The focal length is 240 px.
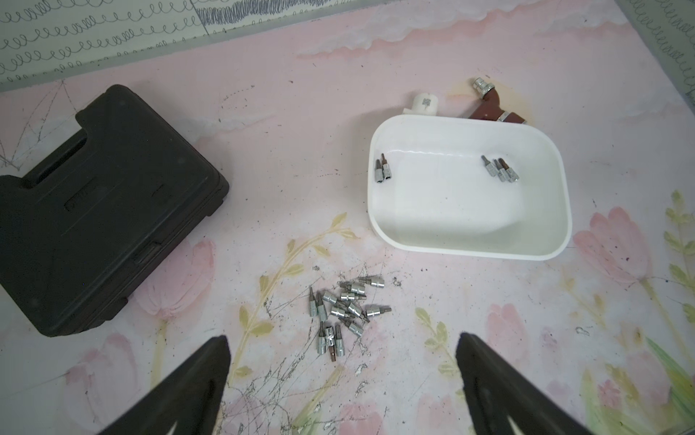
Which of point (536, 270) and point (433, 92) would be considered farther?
point (433, 92)

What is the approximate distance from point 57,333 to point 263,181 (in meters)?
0.262

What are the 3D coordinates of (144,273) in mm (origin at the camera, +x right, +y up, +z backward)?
(-245, -71, -300)

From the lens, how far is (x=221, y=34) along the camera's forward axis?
16.74 inches

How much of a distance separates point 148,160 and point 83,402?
277mm

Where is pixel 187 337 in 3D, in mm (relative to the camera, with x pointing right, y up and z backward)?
(-195, -147, -306)

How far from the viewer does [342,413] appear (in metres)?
0.292

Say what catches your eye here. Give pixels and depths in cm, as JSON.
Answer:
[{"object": "shut black tool case", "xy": [93, 203], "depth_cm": 27.6}, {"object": "white storage box", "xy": [469, 203], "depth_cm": 35.5}]

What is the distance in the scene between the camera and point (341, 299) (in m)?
0.314

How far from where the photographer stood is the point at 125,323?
12.09 inches

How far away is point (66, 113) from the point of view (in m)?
0.371

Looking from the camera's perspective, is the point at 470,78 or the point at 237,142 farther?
the point at 470,78

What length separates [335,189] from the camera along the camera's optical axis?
1.173 feet

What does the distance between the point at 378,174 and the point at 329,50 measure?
8.94 inches

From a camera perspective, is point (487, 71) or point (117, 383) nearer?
point (117, 383)

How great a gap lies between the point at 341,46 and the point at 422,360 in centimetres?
46.4

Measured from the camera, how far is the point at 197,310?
313 mm

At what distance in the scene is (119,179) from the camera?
0.929 feet
